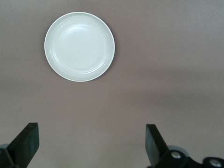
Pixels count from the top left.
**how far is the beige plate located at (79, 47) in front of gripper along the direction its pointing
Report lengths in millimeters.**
381 mm

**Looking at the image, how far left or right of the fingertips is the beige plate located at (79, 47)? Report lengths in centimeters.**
left: 6.2 cm

